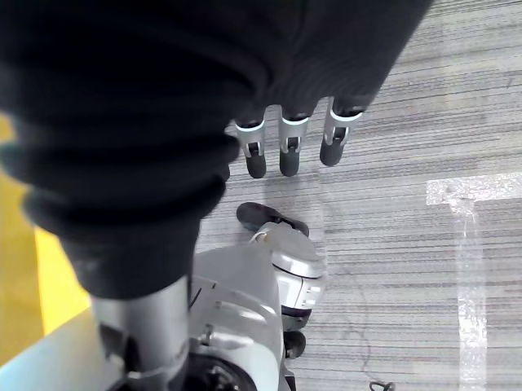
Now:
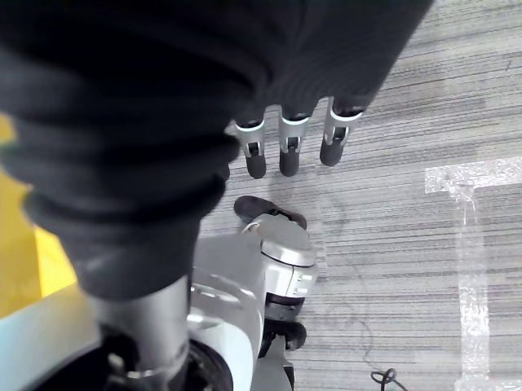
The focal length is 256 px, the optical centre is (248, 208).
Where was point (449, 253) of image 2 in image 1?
[449, 265]
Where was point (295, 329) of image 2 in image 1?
[294, 337]
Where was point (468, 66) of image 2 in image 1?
[470, 82]
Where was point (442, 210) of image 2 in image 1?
[443, 222]
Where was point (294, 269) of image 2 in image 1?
[303, 280]
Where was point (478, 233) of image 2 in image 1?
[477, 246]
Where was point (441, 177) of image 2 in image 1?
[442, 189]
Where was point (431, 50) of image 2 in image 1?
[435, 66]
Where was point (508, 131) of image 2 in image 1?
[508, 147]
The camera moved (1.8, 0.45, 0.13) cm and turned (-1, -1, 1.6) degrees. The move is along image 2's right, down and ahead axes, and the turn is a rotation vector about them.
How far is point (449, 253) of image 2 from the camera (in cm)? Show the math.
Same point in image 1: (449, 265)
Lens distortion: small
Without the rotation = (449, 265) rotated by (1, 1, -1.6) degrees = (457, 255)
Disparity in x = 457 - 449 = 8 px, too small to triangulate
Depth by eye ≈ 56.2 cm
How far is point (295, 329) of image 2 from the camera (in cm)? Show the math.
Same point in image 1: (294, 337)
Lens distortion: small
Without the rotation = (294, 337) rotated by (1, 1, -1.6) degrees = (302, 330)
Disparity in x = 302 - 295 = 7 px, too small to triangulate
Depth by eye ≈ 62.4 cm
